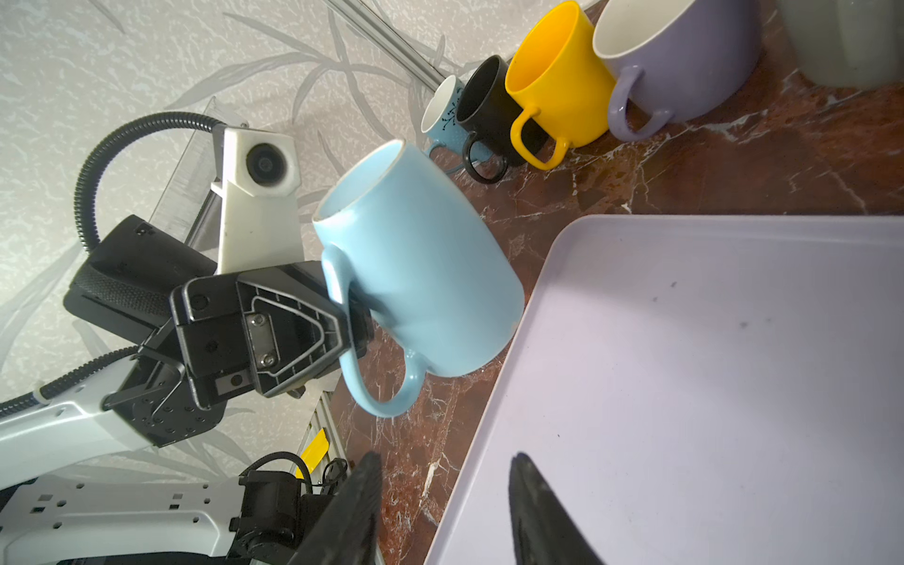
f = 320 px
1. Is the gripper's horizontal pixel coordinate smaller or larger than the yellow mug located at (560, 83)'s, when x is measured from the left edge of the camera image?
smaller
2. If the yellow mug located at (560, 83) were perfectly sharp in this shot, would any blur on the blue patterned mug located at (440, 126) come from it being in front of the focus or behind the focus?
behind the focus
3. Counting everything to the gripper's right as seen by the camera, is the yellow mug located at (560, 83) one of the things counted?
yes
